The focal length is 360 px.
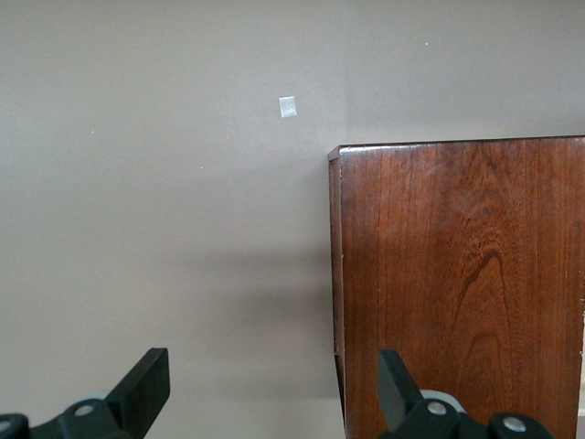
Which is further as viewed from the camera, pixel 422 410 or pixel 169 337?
pixel 169 337

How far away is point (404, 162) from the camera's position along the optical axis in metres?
0.351

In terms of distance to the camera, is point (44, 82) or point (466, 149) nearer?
point (466, 149)

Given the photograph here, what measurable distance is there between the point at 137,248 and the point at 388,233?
16.58 inches

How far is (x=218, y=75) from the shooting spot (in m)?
0.541

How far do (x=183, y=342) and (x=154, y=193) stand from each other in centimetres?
25.8

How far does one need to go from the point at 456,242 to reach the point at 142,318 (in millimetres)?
511

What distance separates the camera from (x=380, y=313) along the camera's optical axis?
37.4 centimetres

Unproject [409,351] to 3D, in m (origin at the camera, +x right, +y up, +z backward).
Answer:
(0.124, -0.138, -0.380)

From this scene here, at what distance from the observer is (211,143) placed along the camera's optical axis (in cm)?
55.7

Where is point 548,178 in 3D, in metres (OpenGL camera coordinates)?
(0.253, 0.045, -0.350)

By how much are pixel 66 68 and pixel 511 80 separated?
0.684 metres

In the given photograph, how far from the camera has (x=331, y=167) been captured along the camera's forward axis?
52.3 centimetres

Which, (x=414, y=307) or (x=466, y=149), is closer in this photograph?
(x=466, y=149)

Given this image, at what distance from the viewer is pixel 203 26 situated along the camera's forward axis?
0.531m

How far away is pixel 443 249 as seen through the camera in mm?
363

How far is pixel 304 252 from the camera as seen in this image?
579mm

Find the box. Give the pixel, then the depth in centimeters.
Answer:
(457, 283), 36.8 centimeters
